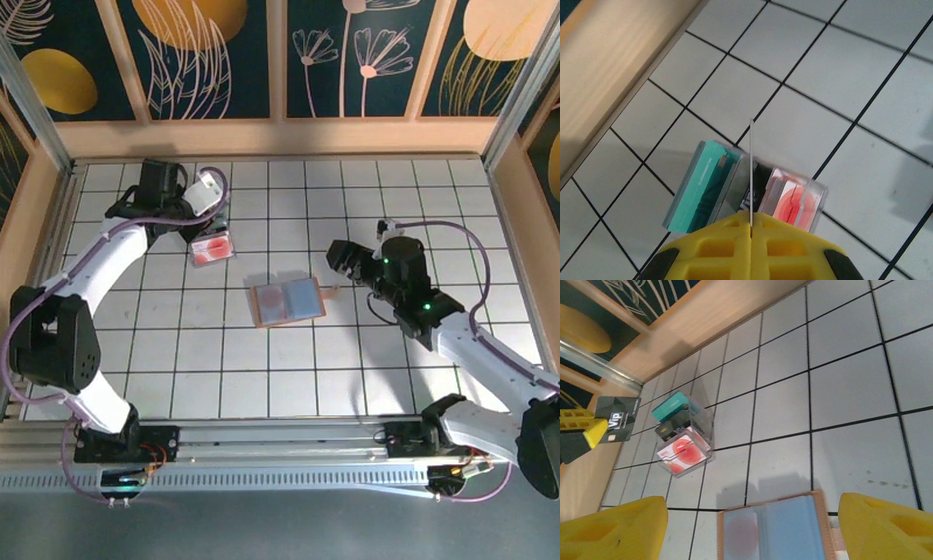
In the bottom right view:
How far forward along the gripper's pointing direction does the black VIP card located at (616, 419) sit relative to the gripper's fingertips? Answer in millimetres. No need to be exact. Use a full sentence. In the gripper's forward direction, the gap from the tips to the black VIP card located at (616, 419) measures 216 mm.
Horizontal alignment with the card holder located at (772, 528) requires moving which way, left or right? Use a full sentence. In the photo, the card holder located at (772, 528) is found to the right of the gripper.
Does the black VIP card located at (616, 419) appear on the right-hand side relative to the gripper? No.
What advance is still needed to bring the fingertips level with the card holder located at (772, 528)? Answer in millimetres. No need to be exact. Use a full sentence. The remaining forward travel before the fingers are even with the card holder located at (772, 528) is 119 mm.
